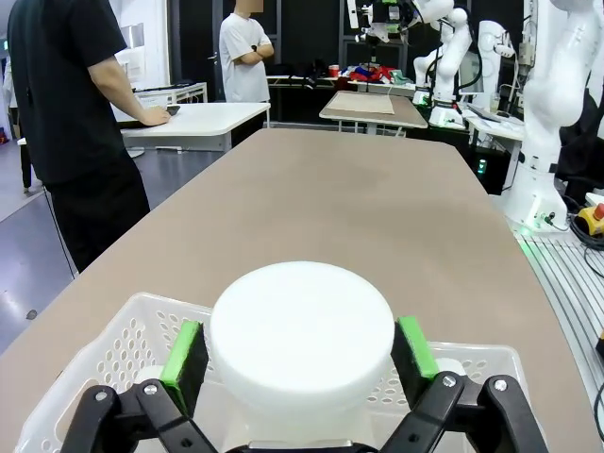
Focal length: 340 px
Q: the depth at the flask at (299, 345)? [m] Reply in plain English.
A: The depth at the flask at (299, 345) is 0.10 meters.
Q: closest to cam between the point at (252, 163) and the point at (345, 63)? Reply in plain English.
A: Of the point at (252, 163) and the point at (345, 63), the one in front from the camera's view is the point at (252, 163).
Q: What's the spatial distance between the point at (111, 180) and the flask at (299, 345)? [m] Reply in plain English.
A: The point at (111, 180) and the flask at (299, 345) sit about 1.09 meters from each other.
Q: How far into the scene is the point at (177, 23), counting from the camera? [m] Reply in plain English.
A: From the viewpoint of this photo, the point at (177, 23) is 4.68 meters away.
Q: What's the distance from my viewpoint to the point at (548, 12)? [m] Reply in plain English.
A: In this image, the depth of the point at (548, 12) is roughly 2.75 meters.
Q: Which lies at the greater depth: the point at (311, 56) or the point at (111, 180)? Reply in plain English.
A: In terms of distance to the camera, between the point at (311, 56) and the point at (111, 180) the larger belongs to the point at (311, 56).
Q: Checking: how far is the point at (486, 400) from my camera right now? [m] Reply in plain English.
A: From the lens, the point at (486, 400) is about 0.08 meters away.
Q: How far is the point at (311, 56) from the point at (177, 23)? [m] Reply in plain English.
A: The actual distance between the point at (311, 56) and the point at (177, 23) is close to 2.44 meters.
